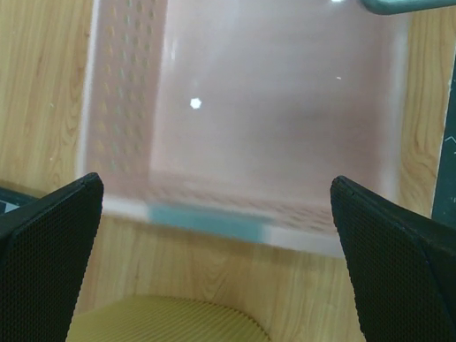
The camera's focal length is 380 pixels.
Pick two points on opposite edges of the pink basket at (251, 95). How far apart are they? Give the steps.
True span: about 26.0 cm
Edge pixels: (88, 61), (405, 93)
Span in the image = sqrt((405 - 88)^2 + (93 - 61)^2) = 319 px
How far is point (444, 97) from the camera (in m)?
0.29
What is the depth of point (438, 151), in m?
0.29
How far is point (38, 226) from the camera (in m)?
0.10
